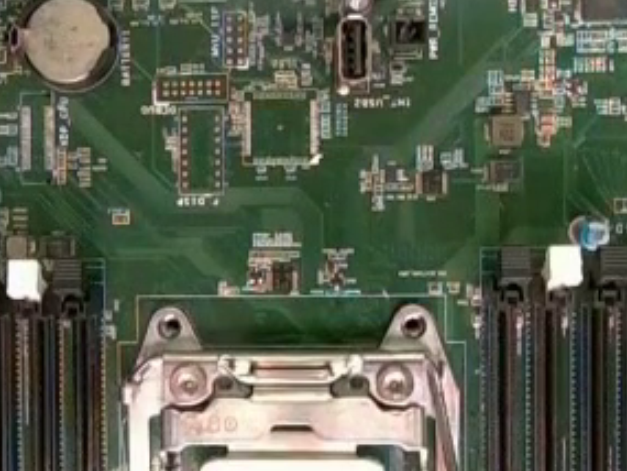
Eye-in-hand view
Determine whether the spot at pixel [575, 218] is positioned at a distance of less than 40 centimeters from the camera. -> Yep.
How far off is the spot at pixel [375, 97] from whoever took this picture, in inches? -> 8
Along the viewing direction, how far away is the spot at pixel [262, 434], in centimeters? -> 19
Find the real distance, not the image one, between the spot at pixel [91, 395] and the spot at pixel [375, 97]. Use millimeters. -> 94
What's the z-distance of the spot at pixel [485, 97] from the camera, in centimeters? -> 20
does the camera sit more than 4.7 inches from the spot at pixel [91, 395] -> Yep.
